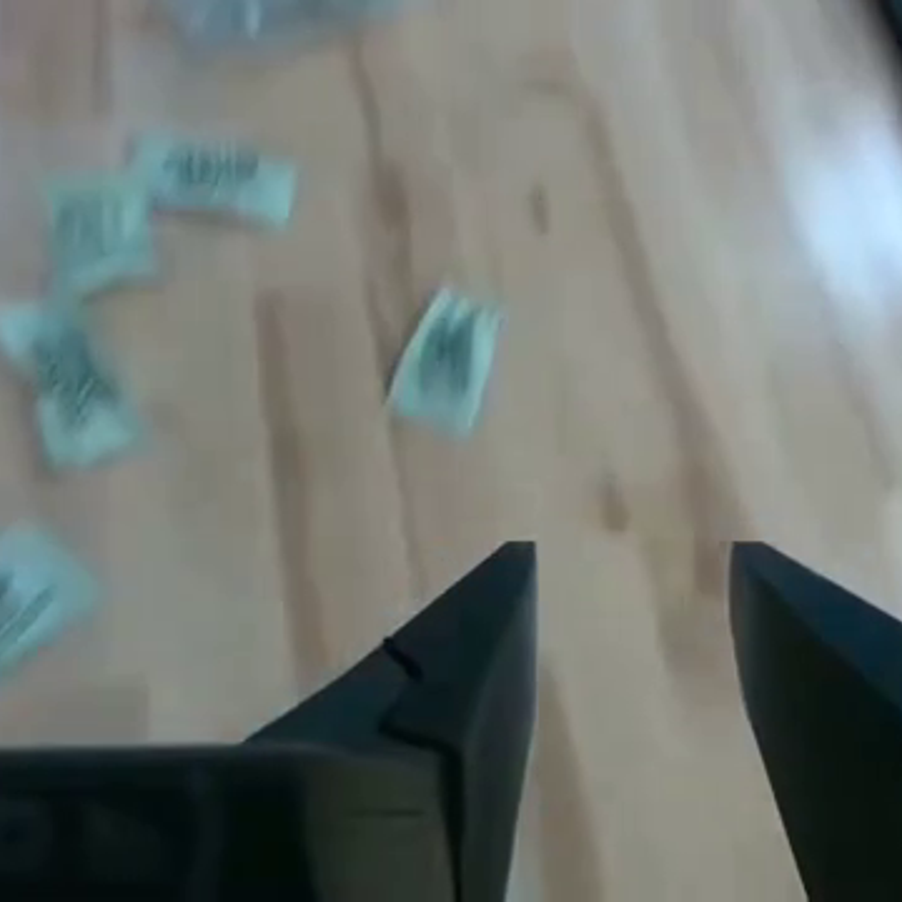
Tell me whether the jaws would still fall short of the stray packet located at (x=31, y=592) once pushed 7.1 cm along their axis. Return a boolean.
true
Check whether the stray packet located at (x=31, y=592) lies right of the TCP. Return a boolean.
false
